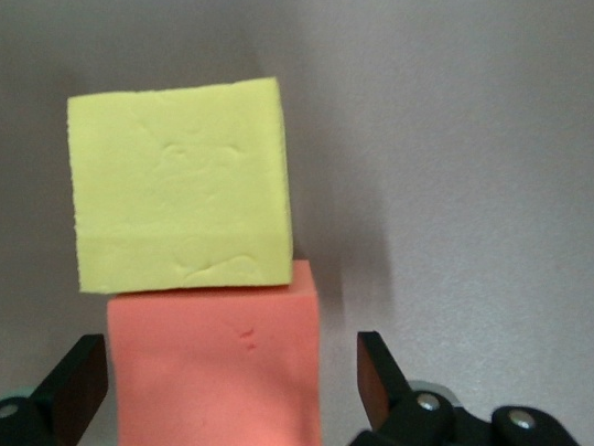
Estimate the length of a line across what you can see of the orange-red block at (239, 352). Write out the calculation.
Real size ≈ 6.2 cm
Edges: (111, 355), (319, 351)
Apparent size = sqrt((319 - 111)^2 + (355 - 351)^2) = 208 px
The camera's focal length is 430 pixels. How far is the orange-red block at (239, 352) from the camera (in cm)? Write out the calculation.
Depth = focal length * real size / apparent size = 430 * 6.2 / 208 = 12.8 cm
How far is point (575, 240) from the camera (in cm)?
16.4
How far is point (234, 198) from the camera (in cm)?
12.3
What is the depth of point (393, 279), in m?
0.174
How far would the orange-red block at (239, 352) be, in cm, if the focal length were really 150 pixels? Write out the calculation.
Depth = focal length * real size / apparent size = 150 * 6.2 / 208 = 4.5 cm
